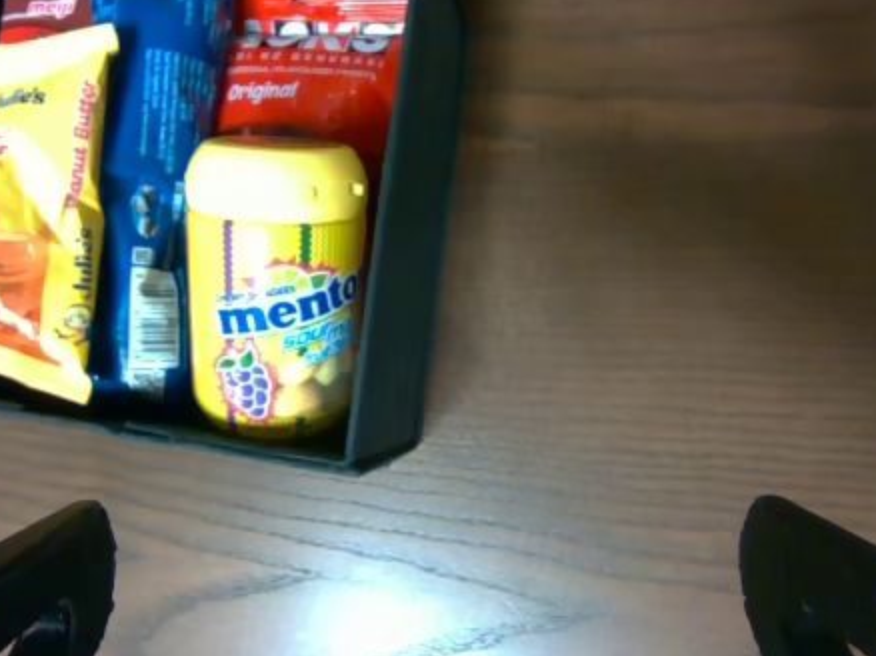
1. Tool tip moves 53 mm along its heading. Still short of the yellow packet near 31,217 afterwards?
Yes
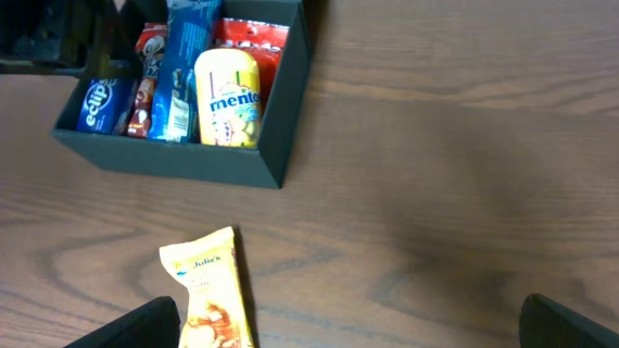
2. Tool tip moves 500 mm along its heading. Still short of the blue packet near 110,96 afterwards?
No
